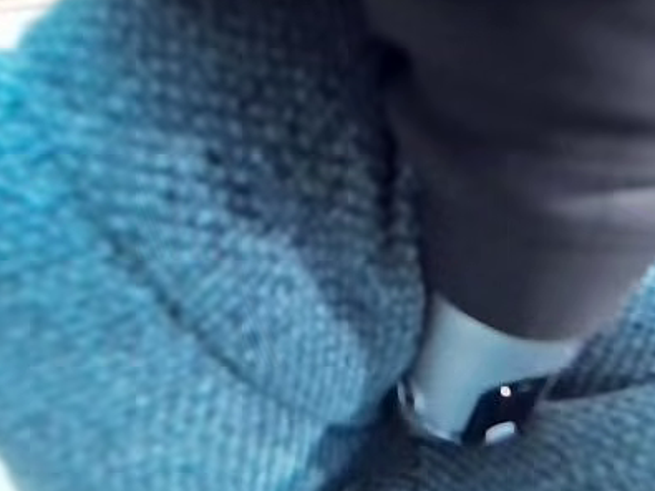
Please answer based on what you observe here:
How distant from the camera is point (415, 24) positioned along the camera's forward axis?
0.171 ft

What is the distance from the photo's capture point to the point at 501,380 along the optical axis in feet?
0.217

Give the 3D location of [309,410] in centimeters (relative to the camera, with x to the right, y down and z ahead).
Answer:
(-0.2, 2.2, 6.7)

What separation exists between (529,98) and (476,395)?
0.133ft

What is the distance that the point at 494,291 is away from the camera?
60 mm

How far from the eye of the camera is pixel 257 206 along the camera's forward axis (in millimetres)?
61

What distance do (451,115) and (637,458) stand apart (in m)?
0.053

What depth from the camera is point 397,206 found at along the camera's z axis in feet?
0.203

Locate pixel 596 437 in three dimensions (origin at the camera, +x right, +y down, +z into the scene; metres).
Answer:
(0.038, 0.027, 0.067)

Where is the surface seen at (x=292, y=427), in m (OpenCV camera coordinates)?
(-0.005, 0.024, 0.068)

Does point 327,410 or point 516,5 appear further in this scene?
point 327,410

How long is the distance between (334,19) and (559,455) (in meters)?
0.065

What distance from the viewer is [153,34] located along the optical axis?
5.8 cm

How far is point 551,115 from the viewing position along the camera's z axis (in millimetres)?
48

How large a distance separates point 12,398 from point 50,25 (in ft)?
0.151

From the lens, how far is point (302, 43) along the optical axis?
2.31 inches

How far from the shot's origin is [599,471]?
0.218 ft
